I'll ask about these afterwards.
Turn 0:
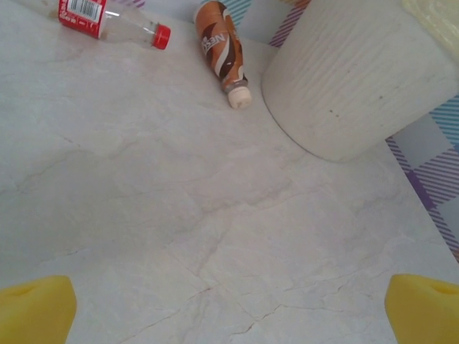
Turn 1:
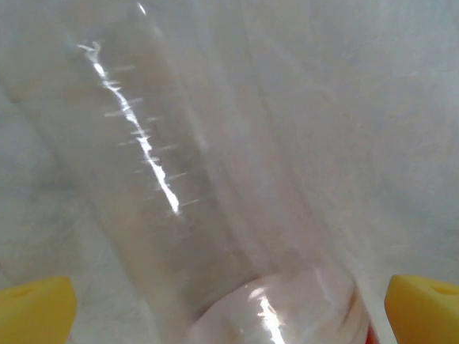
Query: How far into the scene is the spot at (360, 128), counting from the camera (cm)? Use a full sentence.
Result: The camera is separated from the spot at (360, 128) by 15.2 cm.
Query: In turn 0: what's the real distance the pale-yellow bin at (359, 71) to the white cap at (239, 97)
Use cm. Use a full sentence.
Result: The actual distance between the pale-yellow bin at (359, 71) and the white cap at (239, 97) is close to 15.5 cm.
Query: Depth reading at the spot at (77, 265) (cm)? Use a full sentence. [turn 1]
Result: The range from the camera to the spot at (77, 265) is 10.3 cm.
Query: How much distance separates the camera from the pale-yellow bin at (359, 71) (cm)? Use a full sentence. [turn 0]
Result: The distance between the lens and the pale-yellow bin at (359, 71) is 37.4 cm.
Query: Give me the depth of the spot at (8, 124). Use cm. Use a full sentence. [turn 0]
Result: From where the picture was taken, the spot at (8, 124) is about 28.4 cm away.
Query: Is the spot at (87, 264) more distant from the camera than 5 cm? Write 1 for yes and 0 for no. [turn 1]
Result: 1
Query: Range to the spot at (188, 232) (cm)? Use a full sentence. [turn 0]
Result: The camera depth at the spot at (188, 232) is 31.5 cm.
